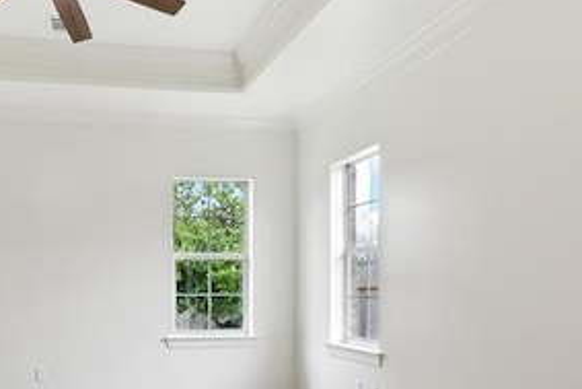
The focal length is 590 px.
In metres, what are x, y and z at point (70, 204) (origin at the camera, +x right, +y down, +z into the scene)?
(-1.90, 0.07, 4.87)

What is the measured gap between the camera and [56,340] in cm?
463

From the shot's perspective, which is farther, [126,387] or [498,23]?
[126,387]

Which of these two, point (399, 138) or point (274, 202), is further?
point (274, 202)

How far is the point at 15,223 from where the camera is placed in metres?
4.66

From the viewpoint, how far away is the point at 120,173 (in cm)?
508

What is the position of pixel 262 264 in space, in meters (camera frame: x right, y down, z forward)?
(-0.28, 0.65, 5.45)

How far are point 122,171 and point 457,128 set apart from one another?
2.80 metres

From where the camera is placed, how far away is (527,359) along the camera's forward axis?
296cm

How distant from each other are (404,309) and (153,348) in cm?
224

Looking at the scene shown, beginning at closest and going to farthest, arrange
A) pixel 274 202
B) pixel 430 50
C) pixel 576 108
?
pixel 576 108 < pixel 430 50 < pixel 274 202

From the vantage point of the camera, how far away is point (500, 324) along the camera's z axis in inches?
124

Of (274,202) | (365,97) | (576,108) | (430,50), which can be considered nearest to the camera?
(576,108)

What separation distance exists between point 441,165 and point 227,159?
229 cm

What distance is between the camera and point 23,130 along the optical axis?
4.81 meters

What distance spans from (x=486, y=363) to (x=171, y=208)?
117 inches

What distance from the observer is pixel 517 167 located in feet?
10.3

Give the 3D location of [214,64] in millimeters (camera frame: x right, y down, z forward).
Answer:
(-620, -983, 4729)

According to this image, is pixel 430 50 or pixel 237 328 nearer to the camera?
pixel 430 50

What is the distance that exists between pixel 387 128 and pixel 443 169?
693 millimetres

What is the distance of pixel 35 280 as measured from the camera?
4645 millimetres

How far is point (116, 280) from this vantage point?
492 centimetres

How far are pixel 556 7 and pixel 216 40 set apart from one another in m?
2.23
